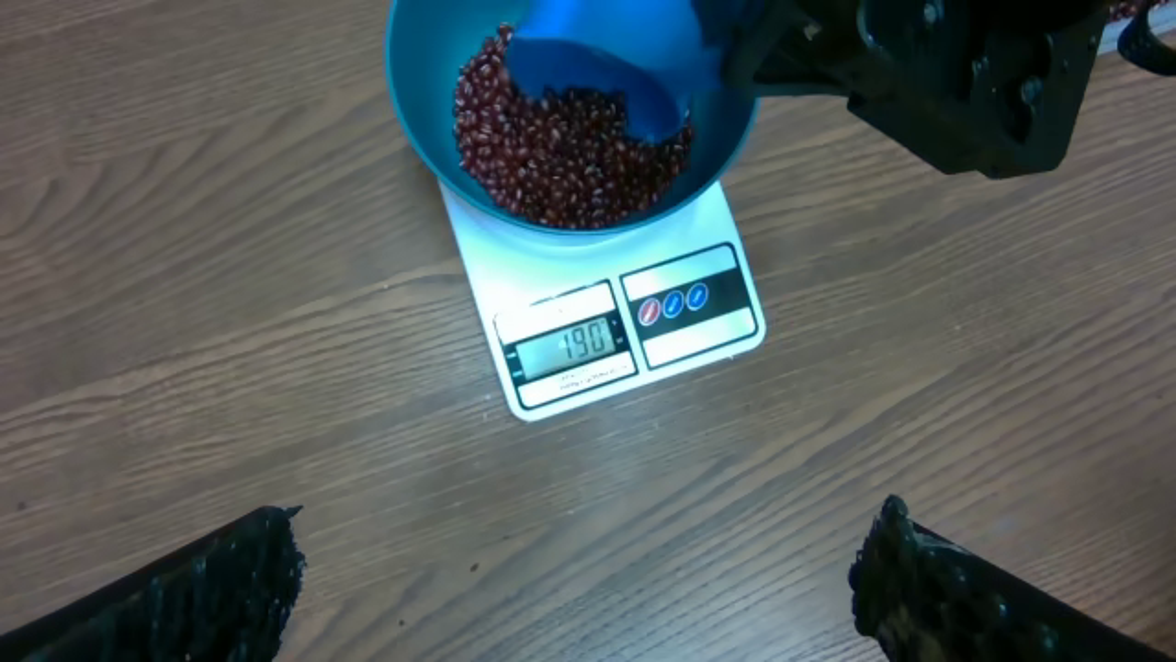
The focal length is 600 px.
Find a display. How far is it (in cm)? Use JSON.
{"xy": [577, 342], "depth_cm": 33.4}
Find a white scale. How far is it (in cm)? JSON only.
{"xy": [618, 309], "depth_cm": 33.6}
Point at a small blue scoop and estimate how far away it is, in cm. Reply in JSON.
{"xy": [627, 46], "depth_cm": 23.2}
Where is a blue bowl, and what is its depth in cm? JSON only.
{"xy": [438, 28], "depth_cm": 29.1}
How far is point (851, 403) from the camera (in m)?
0.36
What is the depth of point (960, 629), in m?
0.07
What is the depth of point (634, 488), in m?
0.34
